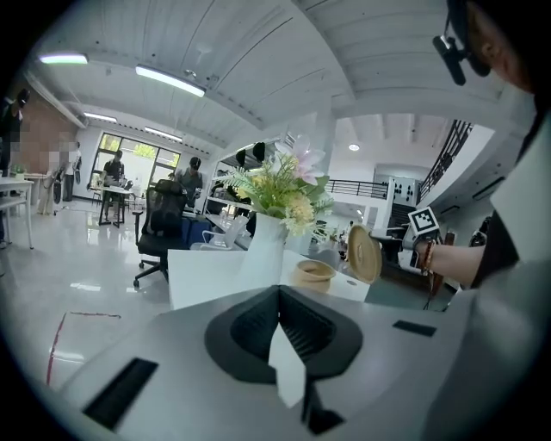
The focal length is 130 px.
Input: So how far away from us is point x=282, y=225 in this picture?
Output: 23 centimeters.
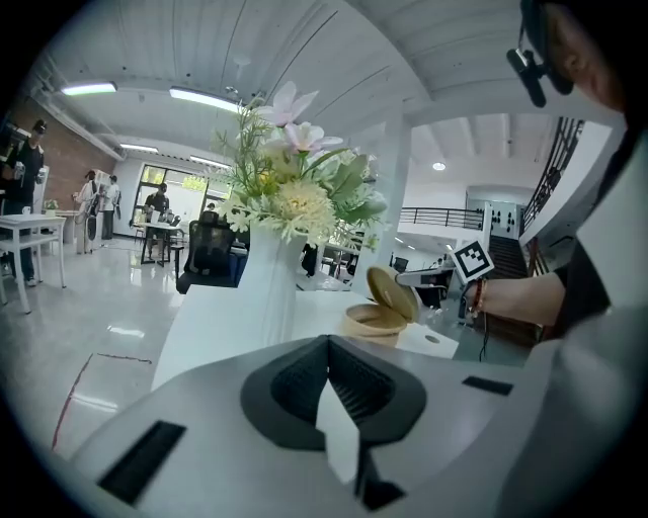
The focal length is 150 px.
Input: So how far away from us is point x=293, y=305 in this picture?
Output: 19 centimeters.
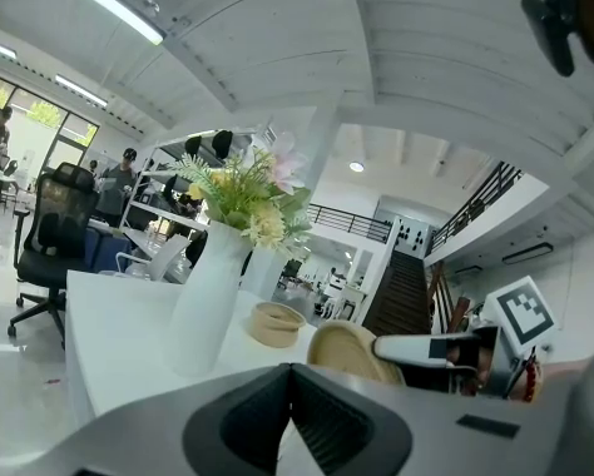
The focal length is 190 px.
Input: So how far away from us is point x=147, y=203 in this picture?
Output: 210 centimeters.
